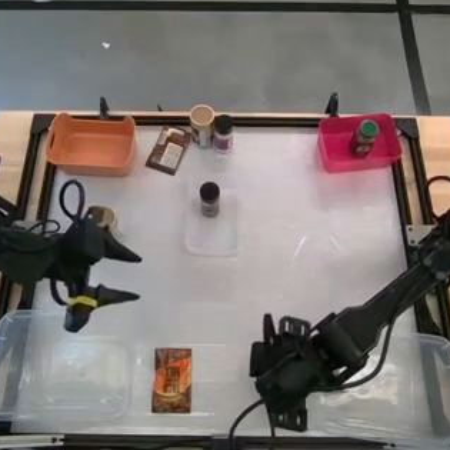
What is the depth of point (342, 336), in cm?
60.2
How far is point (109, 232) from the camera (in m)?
0.671
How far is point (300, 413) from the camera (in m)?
0.709
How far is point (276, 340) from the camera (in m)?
0.796
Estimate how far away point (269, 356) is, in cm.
72.2
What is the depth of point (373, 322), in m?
0.606
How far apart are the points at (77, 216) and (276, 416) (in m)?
0.429
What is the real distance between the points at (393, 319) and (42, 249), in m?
0.457
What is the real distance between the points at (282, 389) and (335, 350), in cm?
8.6
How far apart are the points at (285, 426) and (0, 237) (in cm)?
49.7
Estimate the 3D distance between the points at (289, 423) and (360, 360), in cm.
18.8
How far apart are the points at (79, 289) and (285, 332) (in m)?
0.357
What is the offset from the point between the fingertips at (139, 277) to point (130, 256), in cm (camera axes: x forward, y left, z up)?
0.4, 1.4, 3.2
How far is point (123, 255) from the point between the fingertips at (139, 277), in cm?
4.2
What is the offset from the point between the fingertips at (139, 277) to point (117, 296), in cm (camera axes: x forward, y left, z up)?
-4.7, 2.3, -1.8
